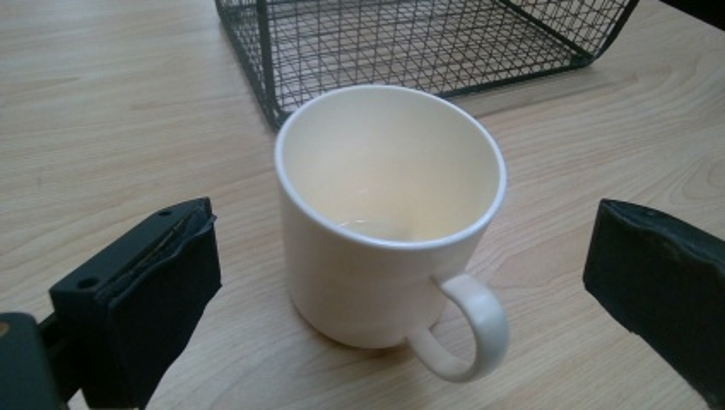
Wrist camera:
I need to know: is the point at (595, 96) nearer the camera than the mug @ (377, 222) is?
nope
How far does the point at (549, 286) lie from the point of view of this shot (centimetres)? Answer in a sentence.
The point at (549, 286) appears at a camera distance of 20.8 cm.
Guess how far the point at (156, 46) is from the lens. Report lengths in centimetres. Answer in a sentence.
The camera sees the point at (156, 46) at a depth of 33.5 cm.
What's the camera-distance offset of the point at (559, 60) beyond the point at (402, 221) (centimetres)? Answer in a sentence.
How much farther the point at (559, 60) is than the point at (402, 221) from the camera: 16.3 cm.
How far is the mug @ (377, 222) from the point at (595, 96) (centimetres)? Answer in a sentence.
The real-world distance between the mug @ (377, 222) and the point at (595, 96) is approximately 26.3 cm.
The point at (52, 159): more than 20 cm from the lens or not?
yep
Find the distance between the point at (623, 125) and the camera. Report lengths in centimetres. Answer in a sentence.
The distance from the camera to the point at (623, 125) is 31.0 cm.
